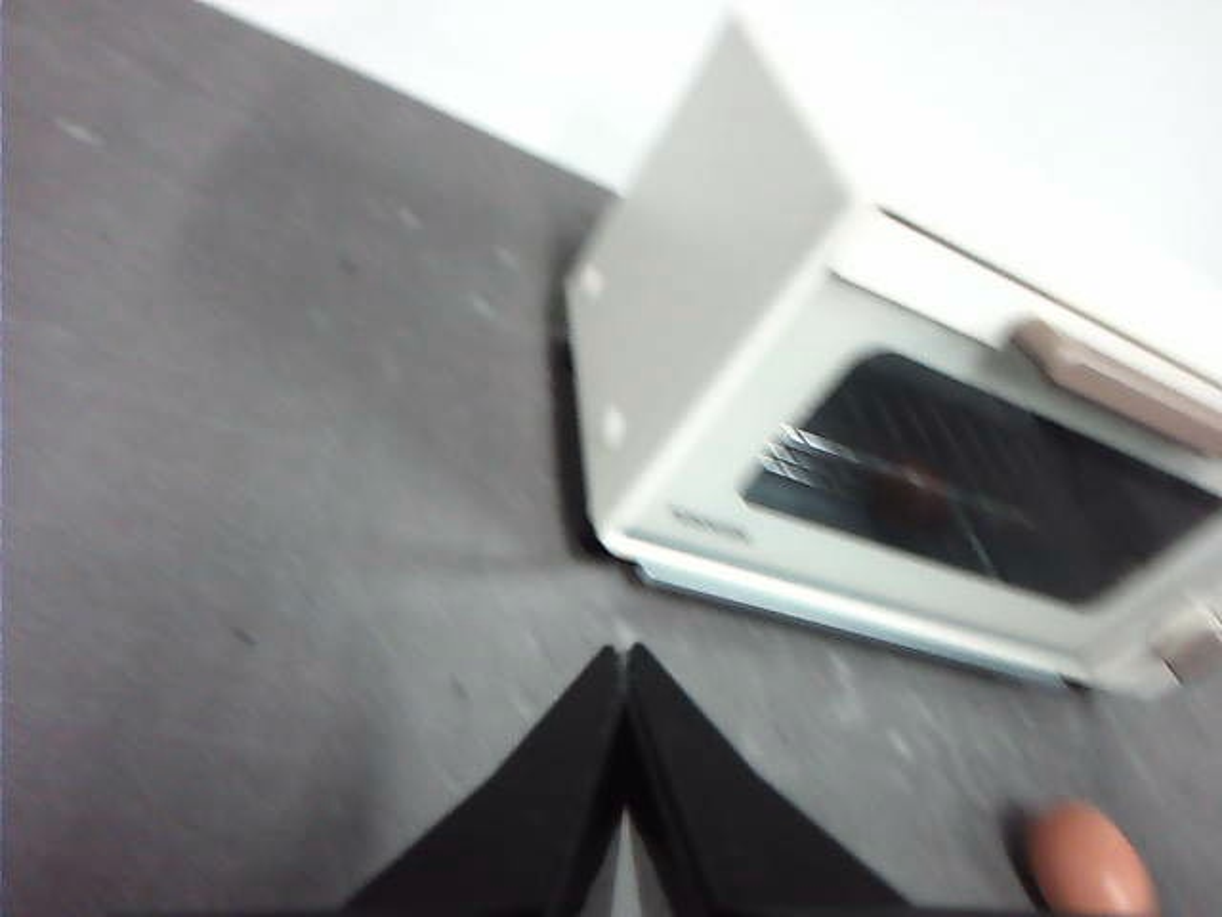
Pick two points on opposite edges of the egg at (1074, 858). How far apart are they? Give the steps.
Real span: about 4.8 cm
Endpoints: (1028, 858), (1140, 858)
Apparent span = 1140 - 1028 = 112 px
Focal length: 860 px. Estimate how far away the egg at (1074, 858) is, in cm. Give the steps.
Depth = focal length * real span / apparent span = 860 * 4.8 / 112 = 36.9 cm
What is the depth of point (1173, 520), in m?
0.397
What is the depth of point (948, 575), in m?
0.408
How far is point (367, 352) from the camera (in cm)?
42.7
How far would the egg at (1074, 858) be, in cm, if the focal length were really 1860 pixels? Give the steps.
Depth = focal length * real span / apparent span = 1860 * 4.8 / 112 = 79.7 cm
